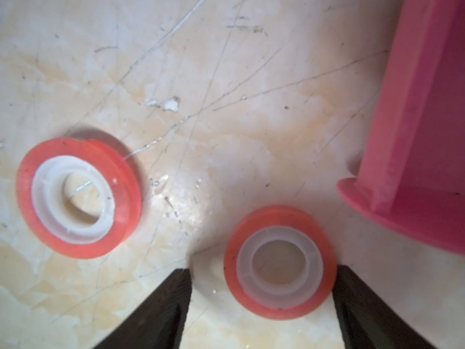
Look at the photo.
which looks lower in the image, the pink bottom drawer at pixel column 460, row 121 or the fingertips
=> the fingertips
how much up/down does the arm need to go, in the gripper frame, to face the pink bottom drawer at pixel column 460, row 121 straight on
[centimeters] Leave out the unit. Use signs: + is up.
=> 7.0
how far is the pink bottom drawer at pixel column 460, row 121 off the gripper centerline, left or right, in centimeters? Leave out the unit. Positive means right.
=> 8.1
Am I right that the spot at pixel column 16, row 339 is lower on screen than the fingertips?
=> yes
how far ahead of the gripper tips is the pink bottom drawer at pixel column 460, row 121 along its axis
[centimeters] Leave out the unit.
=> 1.7
